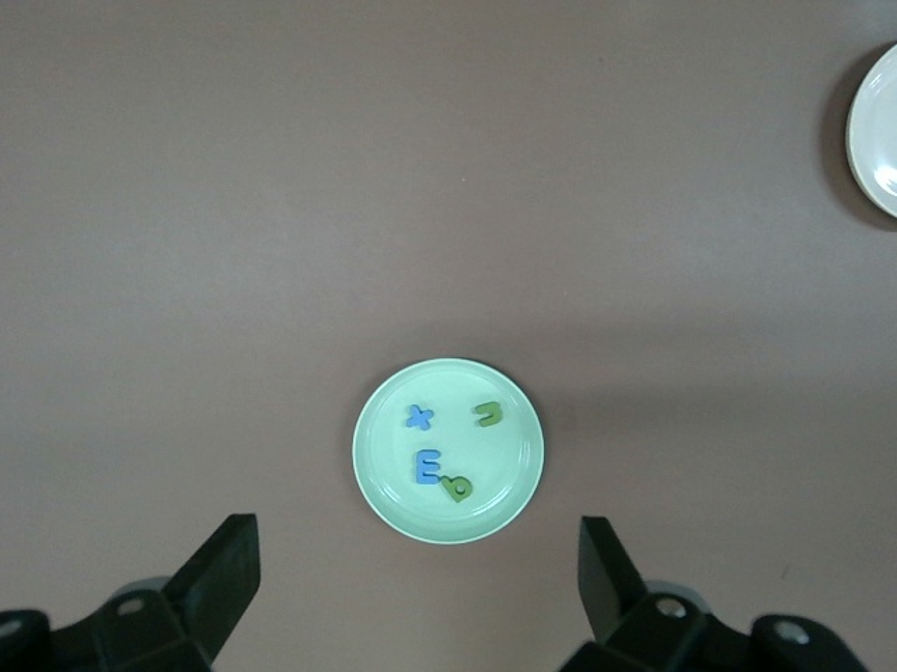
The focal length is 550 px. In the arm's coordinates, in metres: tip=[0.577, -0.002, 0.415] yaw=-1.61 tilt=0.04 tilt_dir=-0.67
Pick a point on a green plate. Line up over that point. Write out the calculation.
Green plate: at (450, 444)
Where the gripper would land: (434, 379)
Error right in the image ≈ 0.016 m
Error up in the image ≈ -0.071 m
Image right, in the arm's axes = (cos(yaw), sin(yaw)) = (cos(-1.61), sin(-1.61)) = (-0.039, -0.999)
Image up, in the arm's axes = (-sin(yaw), cos(yaw)) = (0.999, -0.039)
Move = error right × image right + error up × image up = 0.016 × (-0.039, -0.999) + (-0.071) × (0.999, -0.039) = (-0.072, -0.013) m
Goal = tip + move = (0.577, -0.002) + (-0.072, -0.013) = (0.505, -0.015) m
Length of the move = √((-0.072)² + (-0.013)²) = 0.073 m
Lined up before the move (within 0.02 m)? 0.073 ≥ 0.02, so no
